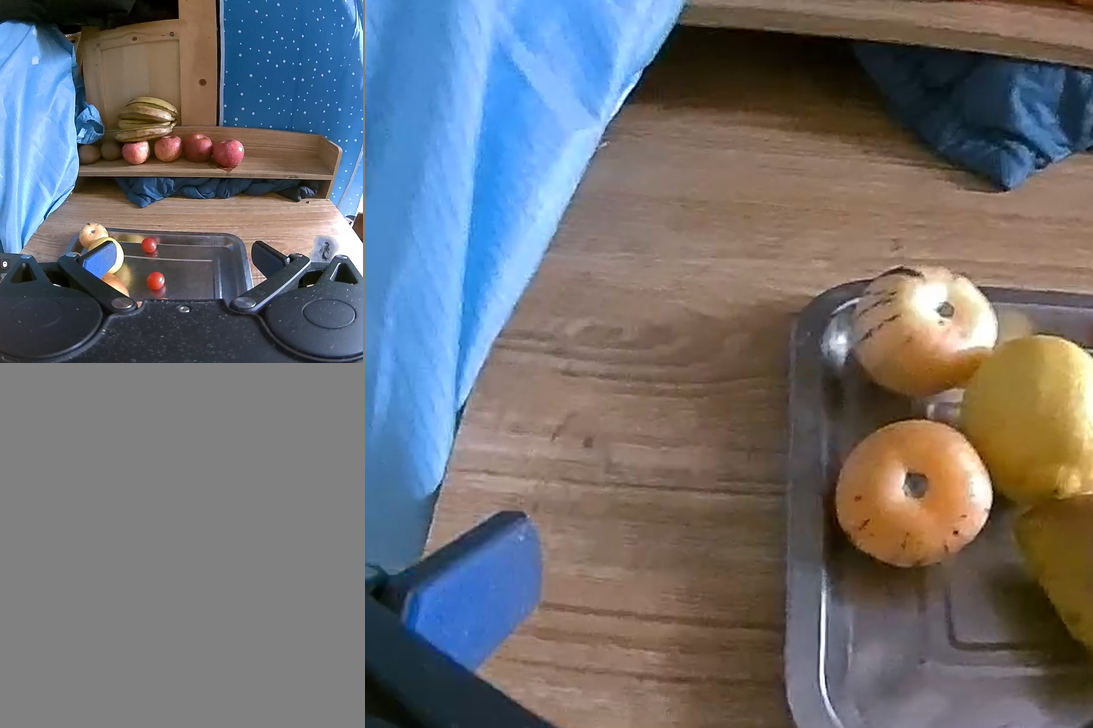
Estimate how far from the lens the surface at (492, 135) is. Tell me briefly. Answer: 0.330m or so.
How far would I have to move to get from the lemon at pixel (1045, 418) to the surface at (819, 318) in a straight line? Tell me briefly. Answer: I get 0.105m.
Do you think the lemon at pixel (1045, 418) or the surface at (819, 318) is closer to the camera? Tell me briefly. Answer: It's the lemon at pixel (1045, 418).
The surface at (973, 460) closer than 0.4m to the lens? Answer: yes
